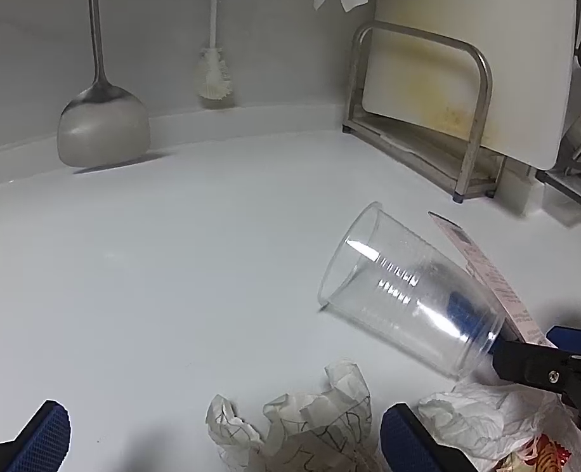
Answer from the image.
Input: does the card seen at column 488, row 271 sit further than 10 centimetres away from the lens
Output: Yes
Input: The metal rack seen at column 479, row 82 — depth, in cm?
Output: 34 centimetres
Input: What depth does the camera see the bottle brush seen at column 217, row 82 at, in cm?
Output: 43 centimetres
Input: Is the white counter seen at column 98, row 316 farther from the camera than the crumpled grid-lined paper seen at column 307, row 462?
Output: Yes
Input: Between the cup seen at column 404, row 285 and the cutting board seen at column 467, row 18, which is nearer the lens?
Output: The cup
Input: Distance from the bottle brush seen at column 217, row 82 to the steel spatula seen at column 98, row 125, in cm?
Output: 16 centimetres
